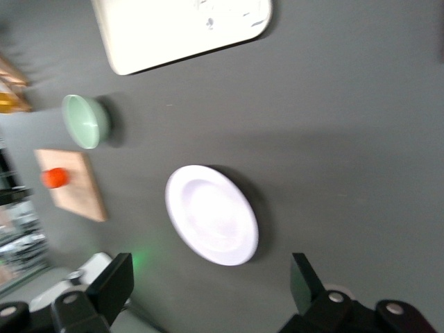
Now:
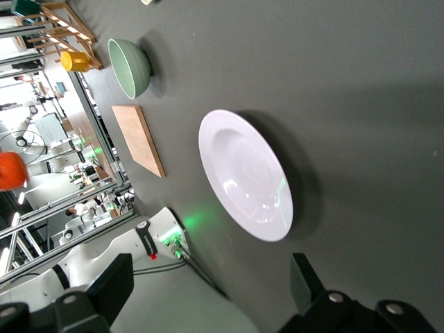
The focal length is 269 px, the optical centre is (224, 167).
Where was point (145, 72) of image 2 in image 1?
[107, 127]
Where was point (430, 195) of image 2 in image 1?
[341, 218]
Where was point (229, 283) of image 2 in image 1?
[176, 318]
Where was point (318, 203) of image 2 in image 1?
[271, 231]
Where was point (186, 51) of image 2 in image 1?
[157, 115]
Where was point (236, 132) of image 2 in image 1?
[207, 181]
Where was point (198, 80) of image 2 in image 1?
[167, 139]
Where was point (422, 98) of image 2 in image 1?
[334, 166]
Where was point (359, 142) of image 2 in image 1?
[299, 189]
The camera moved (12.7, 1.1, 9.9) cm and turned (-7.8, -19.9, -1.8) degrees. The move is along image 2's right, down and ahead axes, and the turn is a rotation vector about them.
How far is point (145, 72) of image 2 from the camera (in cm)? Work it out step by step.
Same point in image 1: (107, 127)
Lens distortion: small
Without the rotation = (107, 127) rotated by (7.8, 19.9, 1.8) degrees = (207, 91)
Parallax in x = 207 - 145 = 62 px
Pixels from centre = 207 - 224 = -17 px
Depth = (focal length * move right - pixels from centre * move ahead) / parallax = (269 * 12.7 - (-17) * 9.9) / 62 = (3416.3 - (-168.3)) / 62 = 3584.6 / 62 = 57.8 cm
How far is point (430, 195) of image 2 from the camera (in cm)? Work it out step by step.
Same point in image 1: (341, 218)
Lens distortion: small
Without the rotation = (341, 218) rotated by (7.8, 19.9, 1.8) degrees = (472, 195)
Parallax in x = 472 - 430 = 42 px
Pixels from centre = 472 - 224 = 248 px
Depth = (focal length * move right - pixels from centre * move ahead) / parallax = (269 * 12.7 - 248 * 9.9) / 42 = (3416.3 - 2455.2) / 42 = 961.1 / 42 = 22.9 cm
